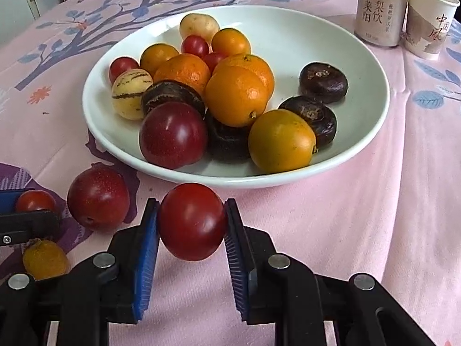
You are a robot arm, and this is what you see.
Suppose the gripper picks items starting from the bottom of the frame and working up. Which of the orange at (235, 96) or the small yellow fruit at (45, 259) does it pick first?
The small yellow fruit.
In a re-render with exponential distance fog, which would show stronger contrast, the small yellow fruit at (45, 259) or the paper cup at (423, 27)?
The small yellow fruit.
Sweeping the small yellow fruit at (45, 259) closer to the orange at (235, 96): fingers go on which side of the small yellow fruit at (45, 259), left or right, in the camera view?
Left.
Which should a helper touch first if told to work through the objects from left to right in this photo, the paper cup at (423, 27) or the orange at (235, 96)?
The orange.
Counting pixel rows from the top of the image, which of the orange at (235, 96) or the small yellow fruit at (45, 259) has the lower row index?
The orange.
Suppose a robot drags the paper cup at (423, 27) a little to the right. Relative to the image, is that away from the centre or toward the centre?
Away from the centre.
